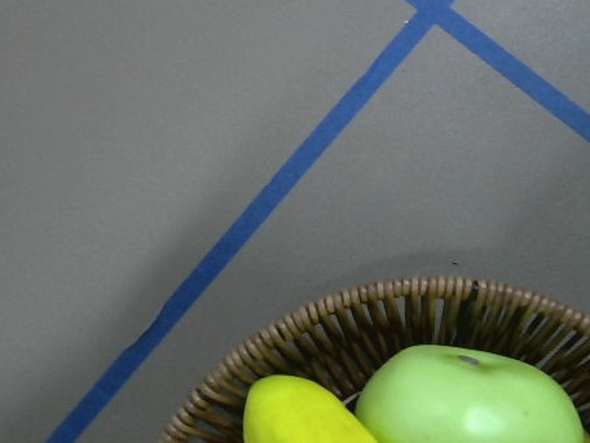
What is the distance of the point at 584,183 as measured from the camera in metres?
0.255

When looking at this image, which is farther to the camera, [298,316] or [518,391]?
[298,316]

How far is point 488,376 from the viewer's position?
184mm

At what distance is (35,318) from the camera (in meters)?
0.275

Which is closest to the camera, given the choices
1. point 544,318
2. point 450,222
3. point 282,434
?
point 282,434

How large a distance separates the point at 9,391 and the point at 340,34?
219mm

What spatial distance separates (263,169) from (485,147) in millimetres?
100

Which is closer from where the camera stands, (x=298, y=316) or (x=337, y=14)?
(x=298, y=316)

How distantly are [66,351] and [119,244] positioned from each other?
0.053m

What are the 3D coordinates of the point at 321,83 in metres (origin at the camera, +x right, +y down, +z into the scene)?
(0.012, -0.063, 0.271)

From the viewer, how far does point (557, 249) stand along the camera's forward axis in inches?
10.00

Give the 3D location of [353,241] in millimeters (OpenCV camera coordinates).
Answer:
(26, 9, 263)

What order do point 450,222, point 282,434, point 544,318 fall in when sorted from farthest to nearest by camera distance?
point 450,222 > point 544,318 > point 282,434

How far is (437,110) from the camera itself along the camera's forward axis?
0.264m

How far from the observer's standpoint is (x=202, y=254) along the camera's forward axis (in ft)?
0.884

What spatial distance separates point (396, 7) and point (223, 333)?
0.166 metres

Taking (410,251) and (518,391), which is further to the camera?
(410,251)

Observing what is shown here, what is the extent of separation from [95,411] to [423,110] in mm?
197

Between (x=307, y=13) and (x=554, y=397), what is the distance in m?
0.191

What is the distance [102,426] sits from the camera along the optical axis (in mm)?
267

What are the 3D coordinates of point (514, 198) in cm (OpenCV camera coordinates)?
(9.6, -1.0, 25.8)

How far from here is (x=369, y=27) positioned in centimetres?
27.1

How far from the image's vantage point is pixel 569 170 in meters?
0.256
